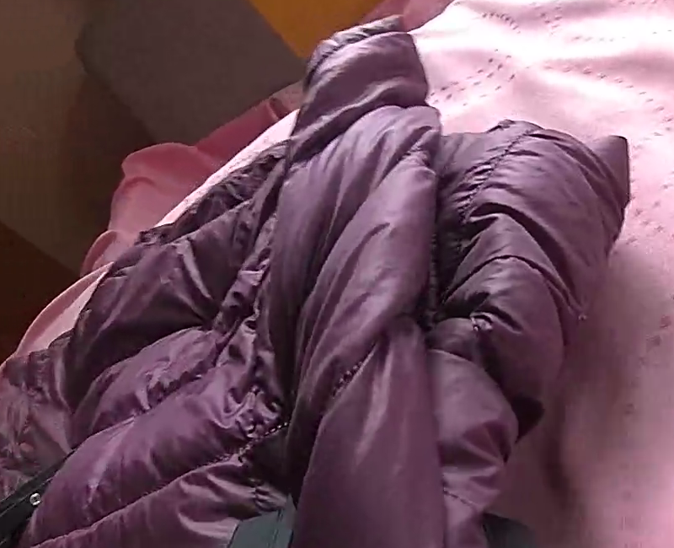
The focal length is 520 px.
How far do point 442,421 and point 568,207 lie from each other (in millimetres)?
68

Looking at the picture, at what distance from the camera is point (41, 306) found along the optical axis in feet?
5.014

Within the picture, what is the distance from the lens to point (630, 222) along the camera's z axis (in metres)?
0.184

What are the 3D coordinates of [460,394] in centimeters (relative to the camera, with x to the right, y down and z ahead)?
(2.3, 2.2, 9.3)

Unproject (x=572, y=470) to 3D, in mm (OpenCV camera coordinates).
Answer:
(67, 55, 129)

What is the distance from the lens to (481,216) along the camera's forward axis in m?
0.121

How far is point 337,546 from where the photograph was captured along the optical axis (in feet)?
0.250

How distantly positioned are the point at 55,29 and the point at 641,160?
1.450 metres

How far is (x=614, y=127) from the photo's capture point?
220 millimetres

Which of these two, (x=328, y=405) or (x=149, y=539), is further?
(x=149, y=539)

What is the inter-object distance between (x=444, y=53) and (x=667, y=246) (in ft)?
0.816

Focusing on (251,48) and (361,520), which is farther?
(251,48)

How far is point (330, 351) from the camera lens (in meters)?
0.099

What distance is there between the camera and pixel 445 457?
8.6 centimetres

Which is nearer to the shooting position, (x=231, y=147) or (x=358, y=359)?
(x=358, y=359)

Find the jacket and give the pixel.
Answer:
(310,295)

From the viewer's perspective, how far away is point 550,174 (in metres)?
0.126

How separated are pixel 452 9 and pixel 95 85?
120.4cm
